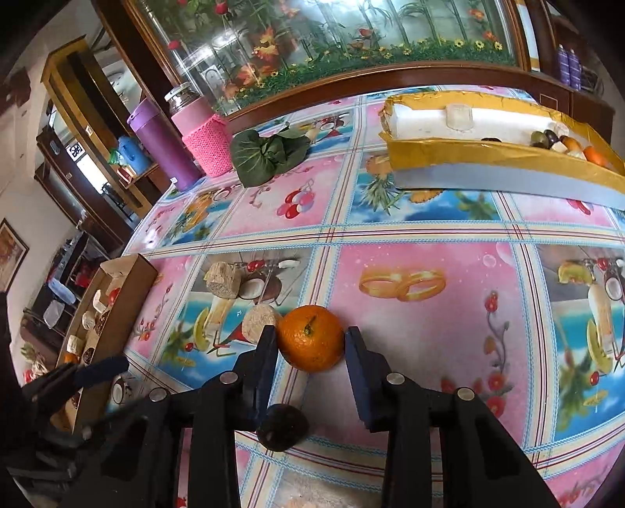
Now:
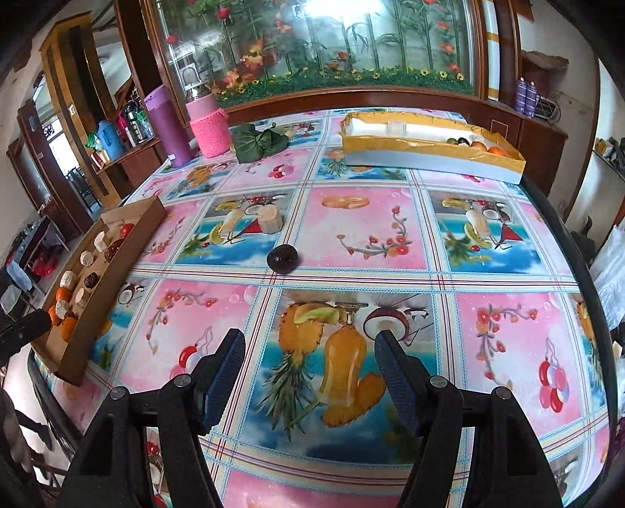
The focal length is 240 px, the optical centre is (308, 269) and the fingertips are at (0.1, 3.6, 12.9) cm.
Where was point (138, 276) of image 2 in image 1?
[126, 369]
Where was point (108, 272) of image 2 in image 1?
[98, 352]
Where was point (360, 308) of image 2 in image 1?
out of view
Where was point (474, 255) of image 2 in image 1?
[591, 396]
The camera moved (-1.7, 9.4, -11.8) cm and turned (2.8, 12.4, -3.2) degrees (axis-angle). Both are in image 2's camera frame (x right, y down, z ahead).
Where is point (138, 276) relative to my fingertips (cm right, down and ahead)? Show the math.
Match in image 1: (126, 369)
Lens distortion: too large to triangulate
Depth ≈ 25.1 cm
Right of the camera ≈ -21.9 cm
Down from the camera ≈ 0.9 cm
Offset = (right, down, depth) - fingertips = (-21.9, 0.9, 25.1) - (0.1, 3.6, 12.9) = (-22.0, -2.7, 12.2) cm
Would closing now pinch that exact spot? no
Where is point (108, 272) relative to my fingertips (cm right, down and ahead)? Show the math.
Match in image 1: (98, 352)
Lens distortion: too large to triangulate
Depth ≈ 22.1 cm
Right of the camera ≈ -24.8 cm
Down from the camera ≈ 0.3 cm
Offset = (right, down, depth) - fingertips = (-24.8, 0.3, 22.1) - (0.1, 3.6, 12.9) = (-24.9, -3.3, 9.2) cm
Would closing now pinch that exact spot? no
